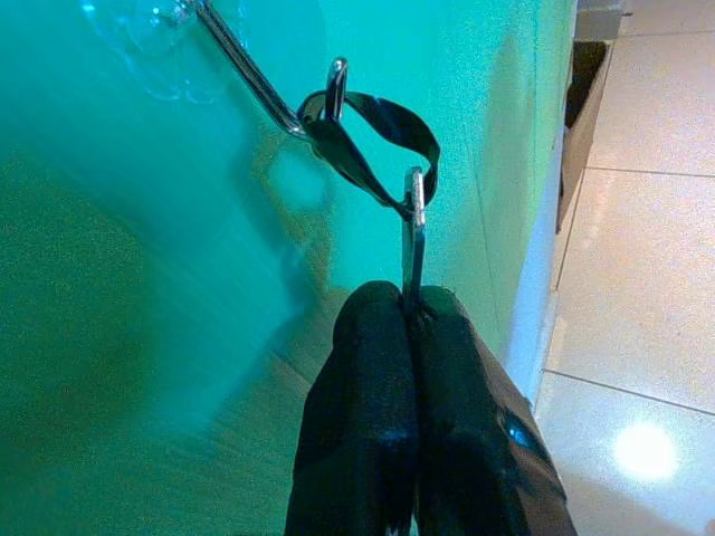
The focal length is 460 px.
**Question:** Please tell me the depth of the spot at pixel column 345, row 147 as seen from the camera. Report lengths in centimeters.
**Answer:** Estimated at 8.3 centimeters.

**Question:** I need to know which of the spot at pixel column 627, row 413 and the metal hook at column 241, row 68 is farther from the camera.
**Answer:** The spot at pixel column 627, row 413 is further.

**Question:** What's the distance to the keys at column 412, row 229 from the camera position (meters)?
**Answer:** Close to 0.086 meters.

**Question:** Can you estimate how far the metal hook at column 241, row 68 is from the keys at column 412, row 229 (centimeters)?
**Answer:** Around 4.0 centimeters.

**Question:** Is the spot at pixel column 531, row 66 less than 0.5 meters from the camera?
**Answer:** yes

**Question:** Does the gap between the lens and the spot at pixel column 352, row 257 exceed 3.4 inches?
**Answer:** yes

